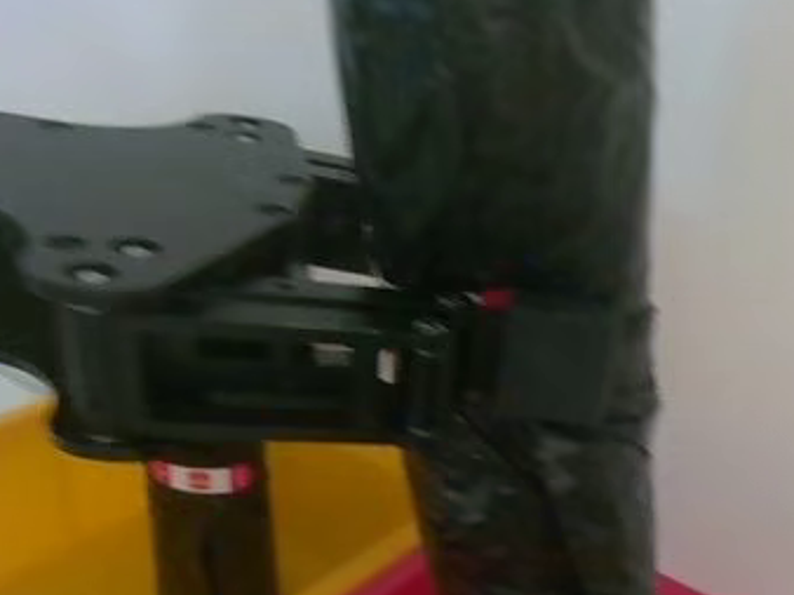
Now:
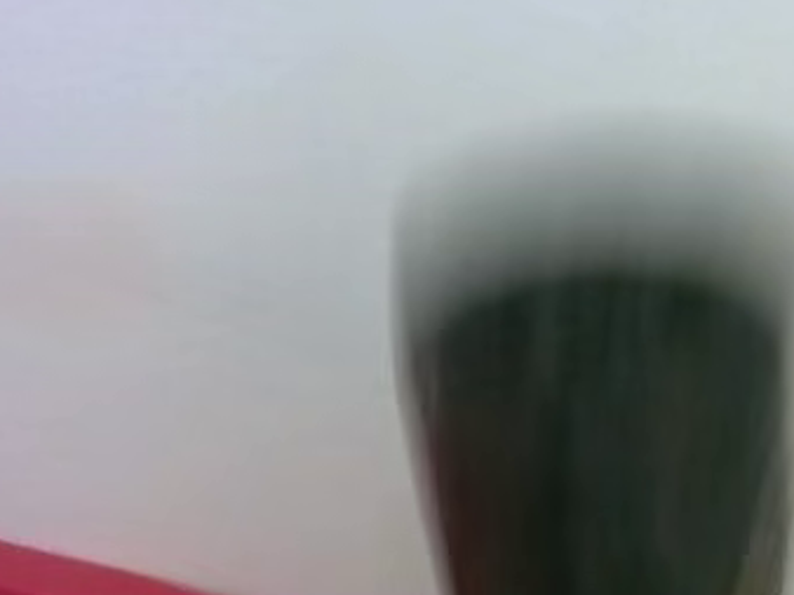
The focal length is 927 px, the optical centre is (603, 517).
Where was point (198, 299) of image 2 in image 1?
out of view
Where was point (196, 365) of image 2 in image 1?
out of view
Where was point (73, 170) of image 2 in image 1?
out of view
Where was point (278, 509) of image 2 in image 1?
out of view
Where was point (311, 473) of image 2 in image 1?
out of view
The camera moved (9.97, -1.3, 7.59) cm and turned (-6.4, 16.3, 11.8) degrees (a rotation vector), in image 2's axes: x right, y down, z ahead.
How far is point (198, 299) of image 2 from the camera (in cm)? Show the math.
Match in image 1: out of view, so can't triangulate
Depth by eye: about 19.6 cm
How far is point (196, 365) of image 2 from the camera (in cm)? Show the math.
Match in image 1: out of view, so can't triangulate
Depth by eye: about 20.8 cm
